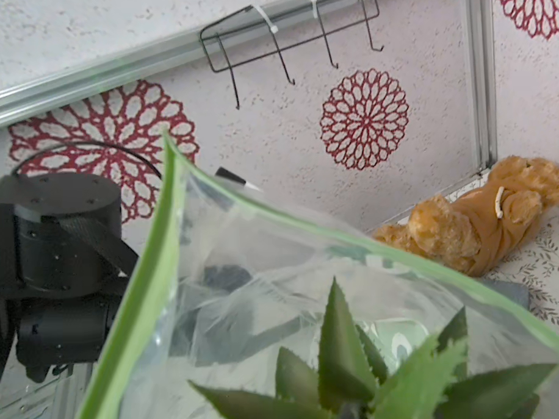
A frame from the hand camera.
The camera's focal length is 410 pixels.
Q: Please tell me the depth of the surface at (417,405) as seen from the camera.
a) 13 cm b) 8 cm c) 3 cm d) 5 cm
A: b)
Q: Does the surface at (429,189) lie farther from the camera than the surface at (263,11)?
a) Yes b) No
A: a)
Q: how far away is the surface at (77,13) from the camera in this shot
a) 27 cm b) 55 cm c) 6 cm d) 13 cm
A: b)
Q: How far away does the surface at (461,70) sit from the point where this was shot?
a) 103 cm b) 70 cm
A: b)
Q: depth check: the surface at (281,133) beyond the surface at (111,60)?
a) No b) Yes
A: b)
